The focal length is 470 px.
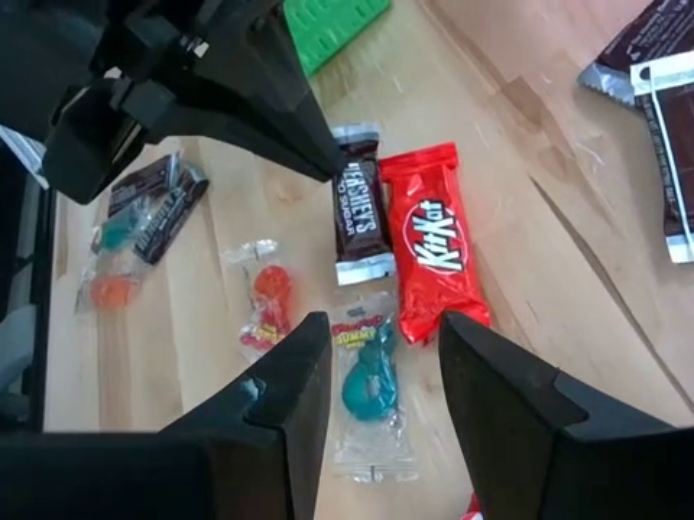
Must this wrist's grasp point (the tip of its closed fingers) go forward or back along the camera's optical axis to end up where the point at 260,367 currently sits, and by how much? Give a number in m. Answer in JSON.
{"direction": "back", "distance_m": 0.034}

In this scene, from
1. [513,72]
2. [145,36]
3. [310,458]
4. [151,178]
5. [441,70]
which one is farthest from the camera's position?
[151,178]

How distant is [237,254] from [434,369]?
144 mm

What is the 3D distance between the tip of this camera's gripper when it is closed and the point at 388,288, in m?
0.110

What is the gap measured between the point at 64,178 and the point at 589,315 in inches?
8.86

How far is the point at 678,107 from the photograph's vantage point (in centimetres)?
16.6

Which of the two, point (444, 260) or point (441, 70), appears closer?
point (444, 260)

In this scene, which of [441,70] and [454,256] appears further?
[441,70]

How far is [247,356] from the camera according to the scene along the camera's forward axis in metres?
0.252

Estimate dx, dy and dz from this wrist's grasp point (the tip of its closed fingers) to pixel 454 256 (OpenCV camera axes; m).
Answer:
(0.033, -0.019, 0.084)

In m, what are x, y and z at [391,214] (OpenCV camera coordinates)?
(0.020, -0.021, 0.216)

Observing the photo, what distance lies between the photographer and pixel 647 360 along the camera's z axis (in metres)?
0.155

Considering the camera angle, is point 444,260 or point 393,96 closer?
point 444,260

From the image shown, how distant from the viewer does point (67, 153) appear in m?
0.203

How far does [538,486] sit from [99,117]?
0.697ft

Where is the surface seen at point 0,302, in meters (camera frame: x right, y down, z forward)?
(-1.736, 0.214, 2.350)

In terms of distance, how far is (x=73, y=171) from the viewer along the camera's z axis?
8.14 inches

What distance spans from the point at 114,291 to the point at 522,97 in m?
0.293

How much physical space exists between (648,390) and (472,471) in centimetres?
9.9

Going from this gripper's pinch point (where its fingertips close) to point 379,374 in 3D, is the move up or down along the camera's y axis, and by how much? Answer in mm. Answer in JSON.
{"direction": "down", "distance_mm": 32}

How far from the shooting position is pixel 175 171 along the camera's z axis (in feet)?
1.139

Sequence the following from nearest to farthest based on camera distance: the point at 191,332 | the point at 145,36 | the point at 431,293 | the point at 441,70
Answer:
1. the point at 145,36
2. the point at 431,293
3. the point at 441,70
4. the point at 191,332

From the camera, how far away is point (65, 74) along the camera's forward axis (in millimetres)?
128

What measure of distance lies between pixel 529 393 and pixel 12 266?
9.810 ft

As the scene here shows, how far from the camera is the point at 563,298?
0.176 metres

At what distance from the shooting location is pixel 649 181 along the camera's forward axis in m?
0.173

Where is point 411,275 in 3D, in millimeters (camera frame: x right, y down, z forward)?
(27, 6, 197)
